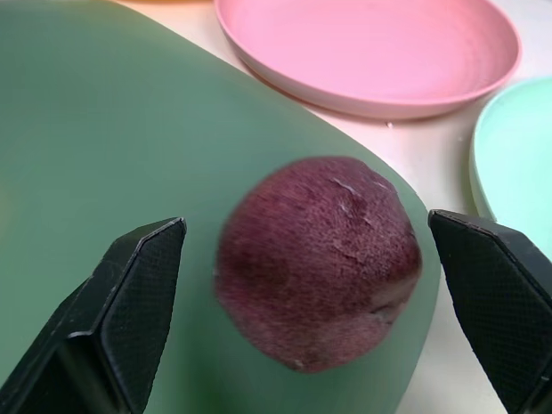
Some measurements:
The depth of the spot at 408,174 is 0.174 meters.
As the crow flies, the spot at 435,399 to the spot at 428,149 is 0.122 meters.
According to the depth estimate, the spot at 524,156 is 0.182 meters from the camera.
